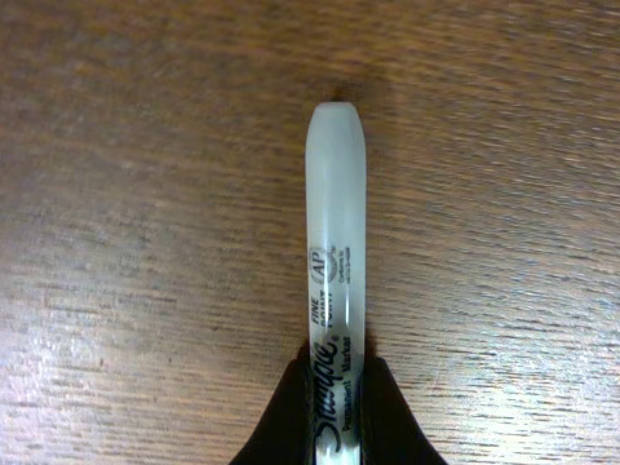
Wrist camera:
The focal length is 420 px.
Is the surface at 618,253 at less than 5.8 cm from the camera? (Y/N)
N
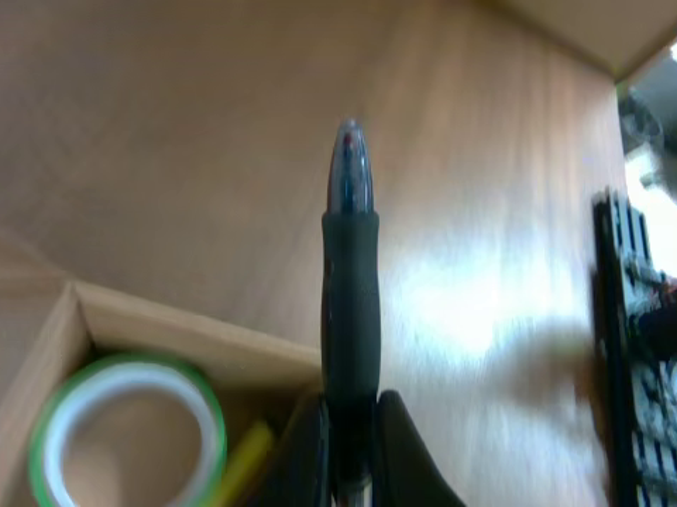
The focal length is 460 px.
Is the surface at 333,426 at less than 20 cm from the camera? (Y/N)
Y
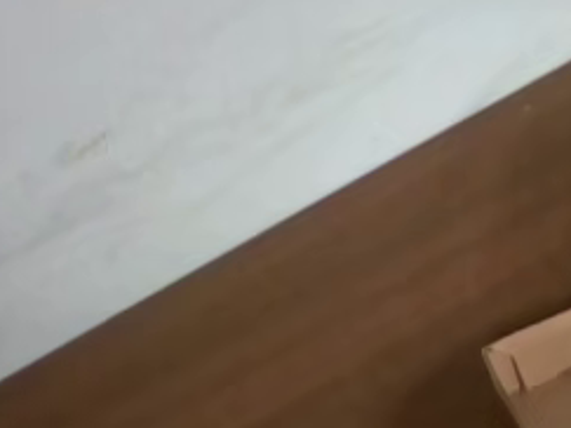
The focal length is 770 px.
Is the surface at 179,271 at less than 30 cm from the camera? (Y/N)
N
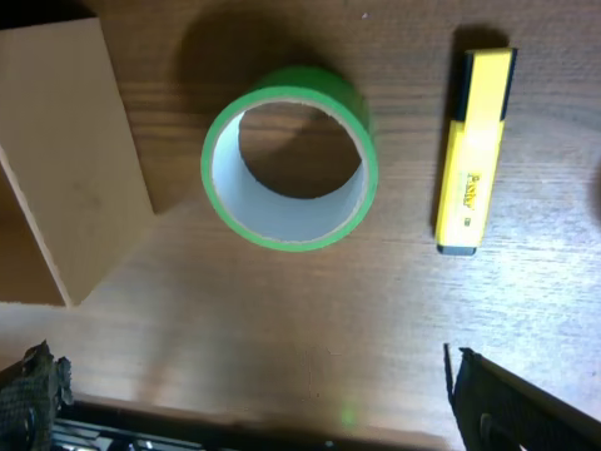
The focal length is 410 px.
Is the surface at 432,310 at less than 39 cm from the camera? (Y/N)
Y
